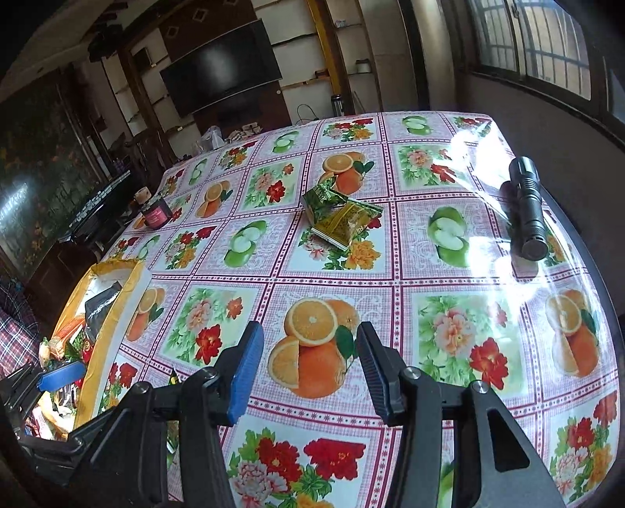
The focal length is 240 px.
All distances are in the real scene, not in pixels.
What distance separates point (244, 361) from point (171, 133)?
313.8 centimetres

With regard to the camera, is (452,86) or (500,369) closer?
(500,369)

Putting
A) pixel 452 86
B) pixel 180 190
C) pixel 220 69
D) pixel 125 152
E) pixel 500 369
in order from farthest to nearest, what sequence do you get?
pixel 125 152
pixel 220 69
pixel 452 86
pixel 180 190
pixel 500 369

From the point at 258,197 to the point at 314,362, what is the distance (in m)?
0.275

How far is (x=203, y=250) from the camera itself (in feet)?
1.040

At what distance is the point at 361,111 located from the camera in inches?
71.71

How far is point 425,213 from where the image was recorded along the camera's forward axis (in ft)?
0.821

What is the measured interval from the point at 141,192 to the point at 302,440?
1.565 feet

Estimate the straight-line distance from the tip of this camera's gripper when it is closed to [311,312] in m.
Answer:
0.078

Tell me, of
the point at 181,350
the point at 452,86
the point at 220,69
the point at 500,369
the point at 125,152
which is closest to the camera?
the point at 500,369

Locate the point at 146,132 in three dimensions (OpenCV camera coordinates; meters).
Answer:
(-1.110, -0.896, 1.175)

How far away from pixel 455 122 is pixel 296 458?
503 mm

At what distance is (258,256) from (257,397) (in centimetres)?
15.8

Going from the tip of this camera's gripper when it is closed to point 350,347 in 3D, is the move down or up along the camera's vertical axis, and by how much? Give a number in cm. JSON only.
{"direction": "down", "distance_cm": 2.8}

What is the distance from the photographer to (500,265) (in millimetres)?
181

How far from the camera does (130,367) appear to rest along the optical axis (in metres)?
0.206

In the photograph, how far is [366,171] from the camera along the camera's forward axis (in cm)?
30.5

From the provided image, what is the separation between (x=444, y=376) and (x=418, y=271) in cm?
9.9

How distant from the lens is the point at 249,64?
5.136 feet

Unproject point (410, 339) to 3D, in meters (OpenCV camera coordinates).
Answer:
(0.077, 0.057, 0.166)

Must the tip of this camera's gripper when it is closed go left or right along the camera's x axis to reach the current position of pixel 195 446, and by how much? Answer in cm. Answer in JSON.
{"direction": "left", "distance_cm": 3.1}

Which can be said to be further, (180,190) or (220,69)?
(220,69)

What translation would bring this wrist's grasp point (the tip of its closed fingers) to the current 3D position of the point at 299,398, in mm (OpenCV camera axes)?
(-9, 62, 28)

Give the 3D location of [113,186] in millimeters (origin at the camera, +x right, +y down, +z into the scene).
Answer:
(-1530, -604, 1343)

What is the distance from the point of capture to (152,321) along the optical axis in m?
0.250

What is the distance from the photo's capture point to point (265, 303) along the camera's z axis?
8.89 inches

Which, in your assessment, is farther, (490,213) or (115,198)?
(115,198)
